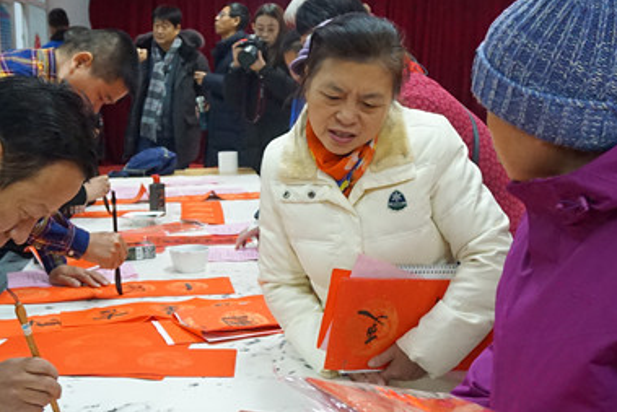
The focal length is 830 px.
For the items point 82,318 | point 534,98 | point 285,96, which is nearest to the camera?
point 534,98

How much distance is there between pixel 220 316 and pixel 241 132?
370 cm

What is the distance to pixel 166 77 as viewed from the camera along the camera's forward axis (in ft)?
17.8

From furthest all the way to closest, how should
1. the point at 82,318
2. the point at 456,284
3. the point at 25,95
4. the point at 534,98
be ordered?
1. the point at 82,318
2. the point at 456,284
3. the point at 25,95
4. the point at 534,98

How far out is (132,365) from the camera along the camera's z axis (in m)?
1.54

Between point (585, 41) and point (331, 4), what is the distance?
152 centimetres

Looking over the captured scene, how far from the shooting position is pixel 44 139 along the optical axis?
108 centimetres

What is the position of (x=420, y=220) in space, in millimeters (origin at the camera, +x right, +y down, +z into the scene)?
(202, 27, 1536)

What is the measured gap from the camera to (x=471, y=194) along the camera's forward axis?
153 centimetres

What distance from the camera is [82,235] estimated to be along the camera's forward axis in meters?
2.03

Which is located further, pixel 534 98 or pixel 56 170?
pixel 56 170

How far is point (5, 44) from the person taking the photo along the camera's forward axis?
26.5 ft

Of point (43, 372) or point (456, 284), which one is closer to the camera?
point (43, 372)

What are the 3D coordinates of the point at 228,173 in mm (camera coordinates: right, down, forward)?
(-409, -165, 4171)

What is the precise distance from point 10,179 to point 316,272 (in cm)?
65

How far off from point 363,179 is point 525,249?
0.53 m

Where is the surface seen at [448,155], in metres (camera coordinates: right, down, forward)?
(0.25, -0.09, 1.55)

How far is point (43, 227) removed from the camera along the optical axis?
1890 mm

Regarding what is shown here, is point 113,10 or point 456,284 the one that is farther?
point 113,10

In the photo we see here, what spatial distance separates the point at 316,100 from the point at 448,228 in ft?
1.12

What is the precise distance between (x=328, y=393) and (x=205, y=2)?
8.73 meters

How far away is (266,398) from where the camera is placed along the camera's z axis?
140 centimetres

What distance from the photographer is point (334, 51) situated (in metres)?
1.55
